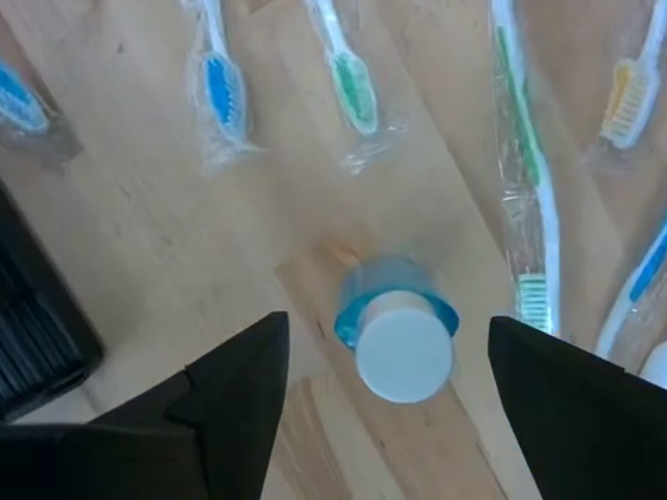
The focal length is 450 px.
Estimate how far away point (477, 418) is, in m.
0.211
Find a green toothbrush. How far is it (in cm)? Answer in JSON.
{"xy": [353, 84], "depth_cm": 19.0}
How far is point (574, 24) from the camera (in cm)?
18.9
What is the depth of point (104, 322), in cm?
20.5
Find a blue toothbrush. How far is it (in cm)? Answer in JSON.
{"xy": [7, 97], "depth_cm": 17.6}
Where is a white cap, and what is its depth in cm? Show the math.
Location: (403, 347)
Edges: (404, 292), (404, 403)
Span in the image = 403 − 292 = 111 px
Real span ≈ 2.9 cm
Distance from the camera = focal length × real span ÷ span in the image = 450 × 2.9 ÷ 111 = 11.8 cm
